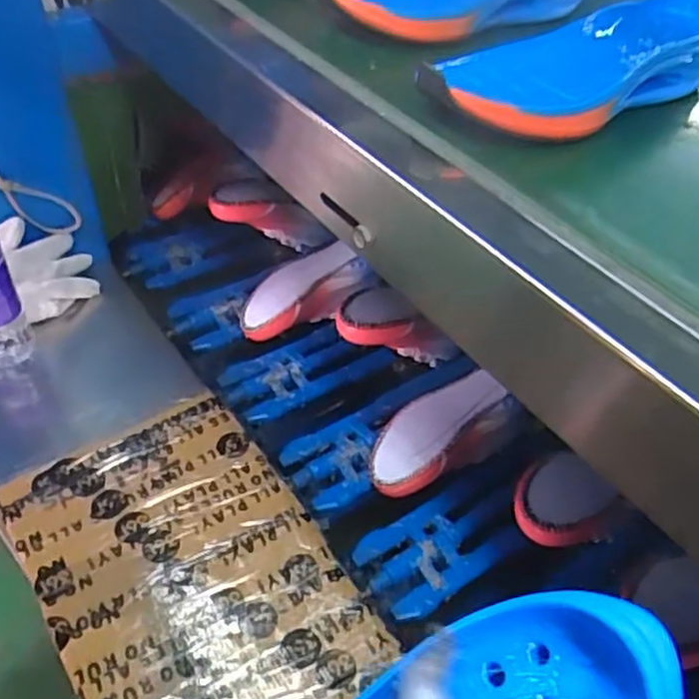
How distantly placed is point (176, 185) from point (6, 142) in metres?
0.26

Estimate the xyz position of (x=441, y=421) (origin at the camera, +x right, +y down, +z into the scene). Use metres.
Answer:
(0.097, 0.076, 0.737)

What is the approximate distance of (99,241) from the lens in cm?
90.1

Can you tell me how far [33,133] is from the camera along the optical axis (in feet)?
2.68

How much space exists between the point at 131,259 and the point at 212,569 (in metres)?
0.52

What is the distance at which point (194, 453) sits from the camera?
72.5 cm

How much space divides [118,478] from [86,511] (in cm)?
4.4

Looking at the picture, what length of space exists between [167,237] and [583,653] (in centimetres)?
89.4

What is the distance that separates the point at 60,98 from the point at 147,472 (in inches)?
17.51

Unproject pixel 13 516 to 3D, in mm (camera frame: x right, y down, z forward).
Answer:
(-324, 161, 670)

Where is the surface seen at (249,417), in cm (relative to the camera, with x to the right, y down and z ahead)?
(-11.6, 7.9, 81.1)

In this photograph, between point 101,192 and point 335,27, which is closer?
point 335,27

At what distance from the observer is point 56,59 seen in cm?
78.4

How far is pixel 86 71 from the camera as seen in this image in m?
0.80

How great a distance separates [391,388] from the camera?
2.732ft

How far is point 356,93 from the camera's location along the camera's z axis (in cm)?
48.1

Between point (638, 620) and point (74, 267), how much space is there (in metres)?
0.81

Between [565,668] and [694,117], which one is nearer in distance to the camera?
[565,668]

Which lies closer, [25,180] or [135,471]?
[135,471]

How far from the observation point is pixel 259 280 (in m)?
0.96

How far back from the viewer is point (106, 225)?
0.92m

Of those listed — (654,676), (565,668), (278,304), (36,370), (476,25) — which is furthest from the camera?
(278,304)

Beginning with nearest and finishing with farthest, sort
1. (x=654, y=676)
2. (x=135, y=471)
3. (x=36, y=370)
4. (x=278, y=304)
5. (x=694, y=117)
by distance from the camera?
(x=654, y=676) < (x=694, y=117) < (x=135, y=471) < (x=36, y=370) < (x=278, y=304)
